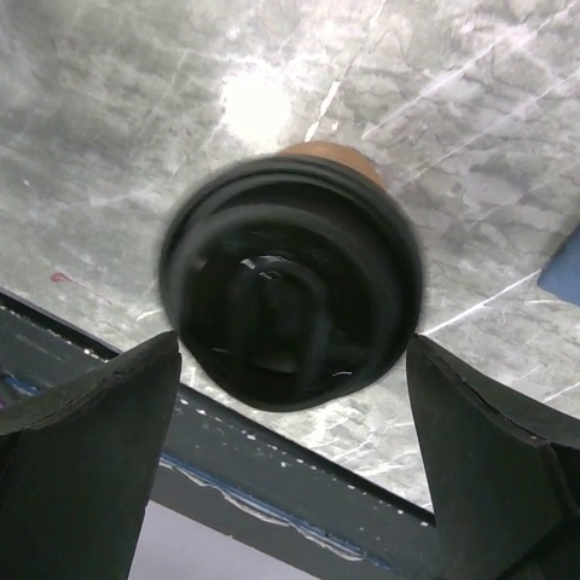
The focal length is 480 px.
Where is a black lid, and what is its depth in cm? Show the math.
Location: (290, 294)
Edge pixels: (169, 323), (415, 233)
Apparent span = √((415 − 169)² + (323 − 233)²) = 262 px
True span ≈ 8.1 cm
Depth = focal length × true span ÷ apparent span = 480 × 8.1 ÷ 262 = 14.8 cm
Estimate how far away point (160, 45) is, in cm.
21.3
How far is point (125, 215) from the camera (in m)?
0.26
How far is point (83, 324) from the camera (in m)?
0.30
